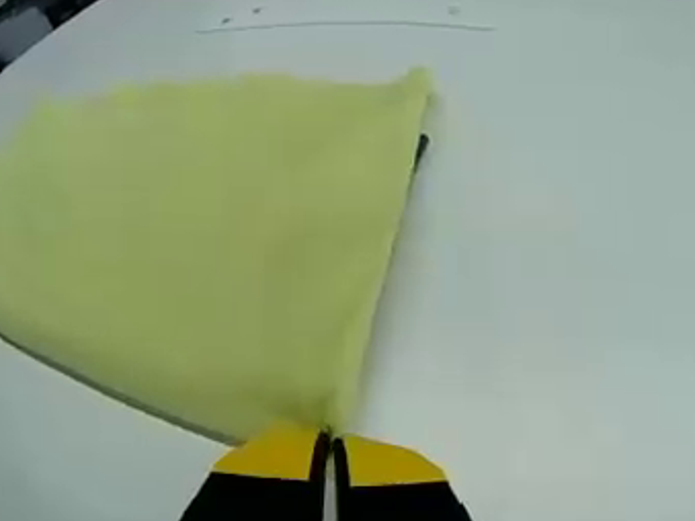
When the spot at pixel (158, 355) and the spot at pixel (187, 263) are compared by distance to the camera, the closer is the spot at pixel (158, 355).
The segment joining the spot at pixel (138, 423) and the spot at pixel (322, 425) has a length of 7.3 centimetres.
The direct distance between the spot at pixel (158, 355) and the spot at pixel (267, 115) works out to 14.6 centimetres.
As far as I can tell, the spot at pixel (138, 364) is 14.9 centimetres from the camera.
The spot at pixel (267, 115) is at a depth of 23.1 centimetres.
The distance from the camera to the spot at pixel (322, 425) is 12.8 centimetres.
